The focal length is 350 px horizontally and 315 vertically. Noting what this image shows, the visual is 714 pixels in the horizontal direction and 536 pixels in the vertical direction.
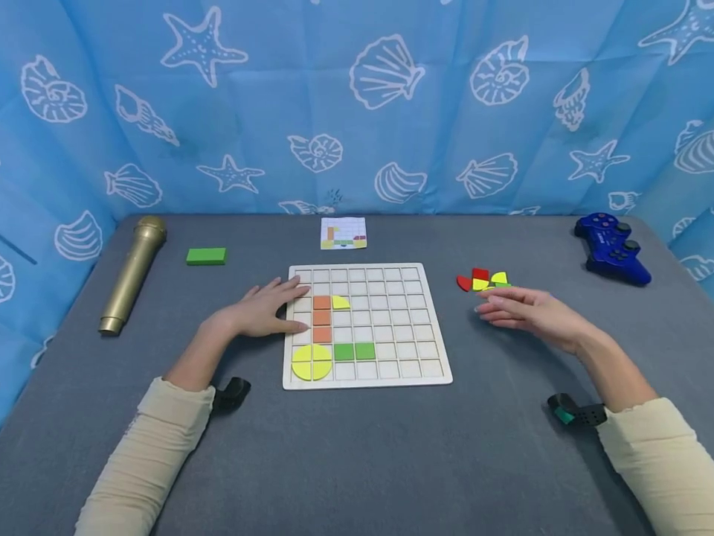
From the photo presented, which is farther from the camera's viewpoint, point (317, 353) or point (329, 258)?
point (329, 258)

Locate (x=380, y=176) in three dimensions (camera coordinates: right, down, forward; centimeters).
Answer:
(3.9, -17.5, 61.0)

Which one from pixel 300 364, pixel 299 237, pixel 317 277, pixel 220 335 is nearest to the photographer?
pixel 220 335

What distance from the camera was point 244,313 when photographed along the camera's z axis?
43.6 cm

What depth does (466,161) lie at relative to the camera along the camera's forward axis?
1.935 ft

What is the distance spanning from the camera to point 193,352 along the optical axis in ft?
1.301

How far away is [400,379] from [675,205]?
2.455 ft

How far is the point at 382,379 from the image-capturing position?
1.536 feet

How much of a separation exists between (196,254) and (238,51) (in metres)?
0.338

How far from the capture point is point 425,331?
0.516 metres

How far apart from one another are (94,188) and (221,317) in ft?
1.257

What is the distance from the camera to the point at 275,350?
1.606 feet

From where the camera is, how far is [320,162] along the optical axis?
0.579 meters

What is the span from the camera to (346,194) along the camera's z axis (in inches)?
25.52

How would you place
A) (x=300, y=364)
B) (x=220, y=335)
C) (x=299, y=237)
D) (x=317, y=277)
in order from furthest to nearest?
(x=299, y=237)
(x=317, y=277)
(x=300, y=364)
(x=220, y=335)

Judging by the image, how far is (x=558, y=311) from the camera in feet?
1.427

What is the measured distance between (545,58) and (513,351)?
42.4 centimetres

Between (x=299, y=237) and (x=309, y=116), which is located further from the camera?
(x=299, y=237)

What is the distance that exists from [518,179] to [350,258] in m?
0.326

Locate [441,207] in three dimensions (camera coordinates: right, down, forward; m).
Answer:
(0.160, -0.128, 0.679)

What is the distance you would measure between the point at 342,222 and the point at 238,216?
0.207 m

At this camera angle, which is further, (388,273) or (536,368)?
(388,273)

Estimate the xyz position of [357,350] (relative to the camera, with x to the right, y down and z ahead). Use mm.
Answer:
(0, 127, 493)
